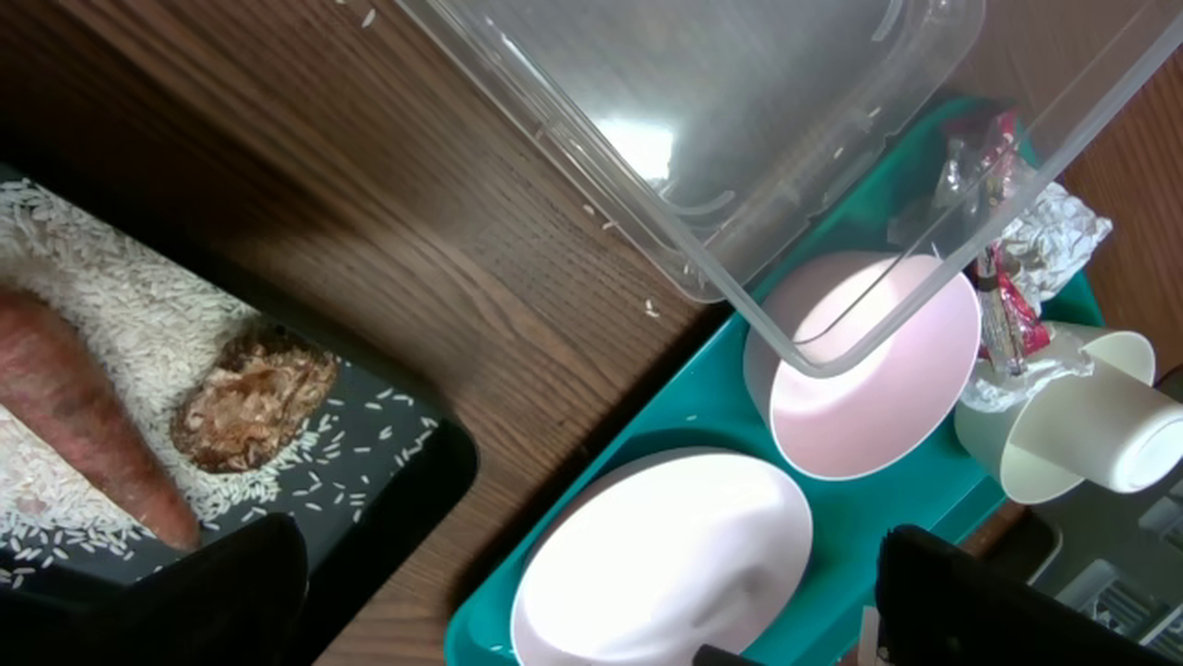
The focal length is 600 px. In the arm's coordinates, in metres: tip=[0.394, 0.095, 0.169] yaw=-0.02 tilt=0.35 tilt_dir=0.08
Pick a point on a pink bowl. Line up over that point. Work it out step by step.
Pink bowl: at (853, 419)
Where the gripper would land: (447, 252)
Gap right in the image ≈ 0.208 m
Gap up in the image ≈ -0.107 m
Image right, in the arm's axes = (cos(yaw), sin(yaw)) = (cos(-0.02), sin(-0.02)) = (1.000, -0.020)
Image up, in the arm's axes = (-sin(yaw), cos(yaw)) = (0.020, 1.000)
Move = gap right × image right + gap up × image up = 0.208 × (1.000, -0.020) + (-0.107) × (0.020, 1.000) = (0.206, -0.111) m
Target = tip + move = (0.394, 0.095) + (0.206, -0.111) = (0.600, -0.016) m
Length of the move = √(0.206² + (-0.111)²) = 0.234 m
Lined up before the move (within 0.02 m)? 0.234 ≥ 0.02, so no
